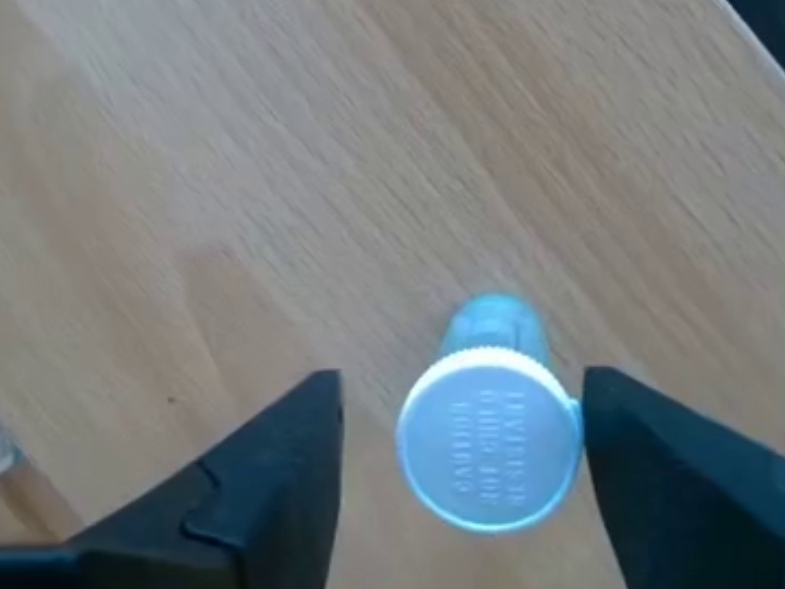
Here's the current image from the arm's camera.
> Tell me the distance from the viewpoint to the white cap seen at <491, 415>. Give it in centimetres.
Around 9.9 cm.
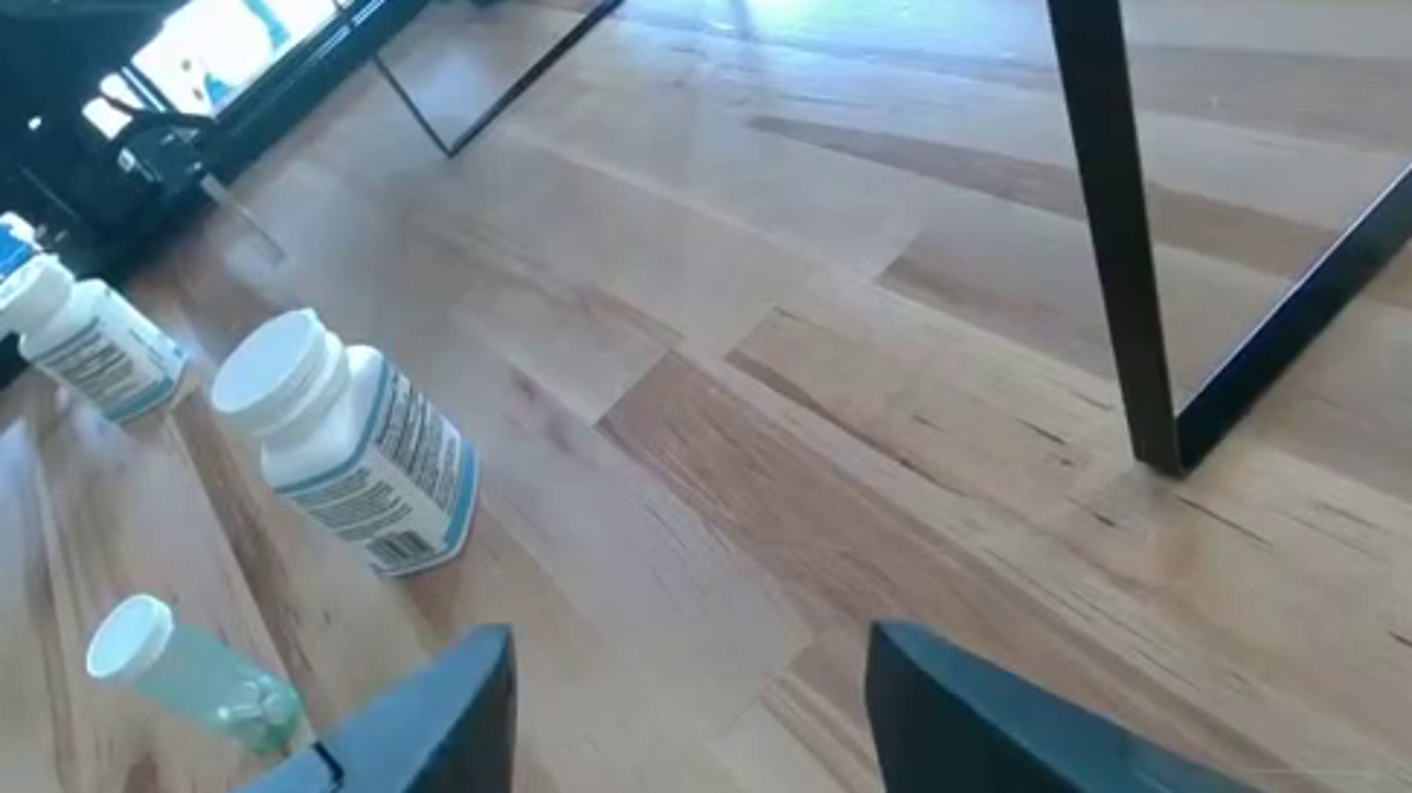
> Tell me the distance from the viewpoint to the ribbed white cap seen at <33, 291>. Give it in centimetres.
Around 43.9 cm.
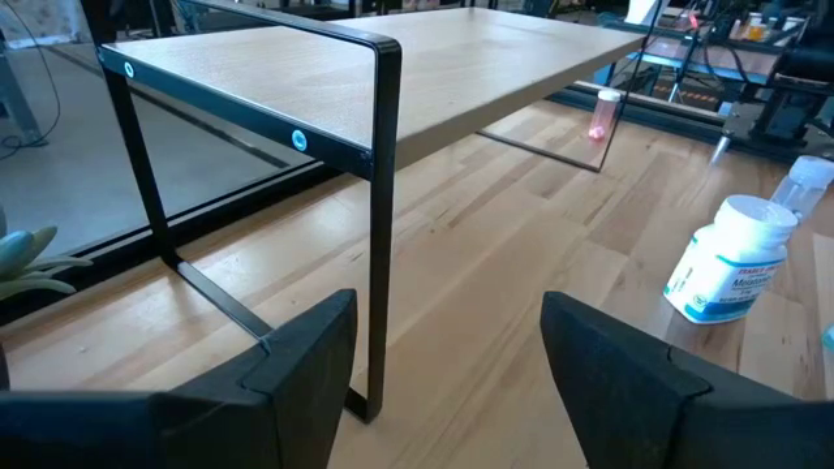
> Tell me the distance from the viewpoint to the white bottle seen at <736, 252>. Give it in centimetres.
Around 25.7 cm.
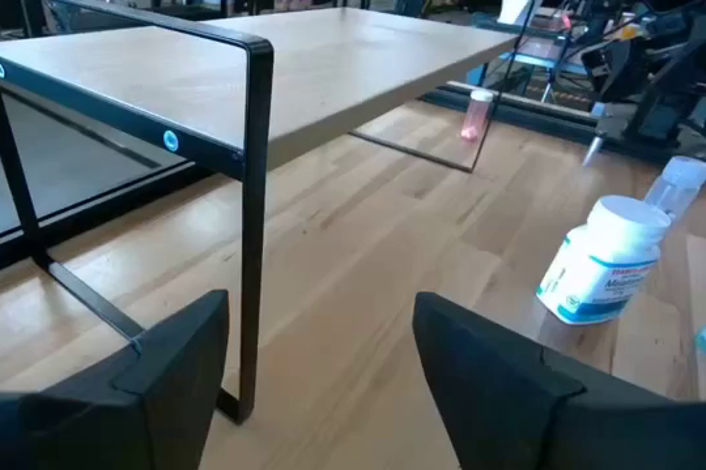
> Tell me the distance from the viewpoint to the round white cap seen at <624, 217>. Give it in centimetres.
Around 25.1 cm.
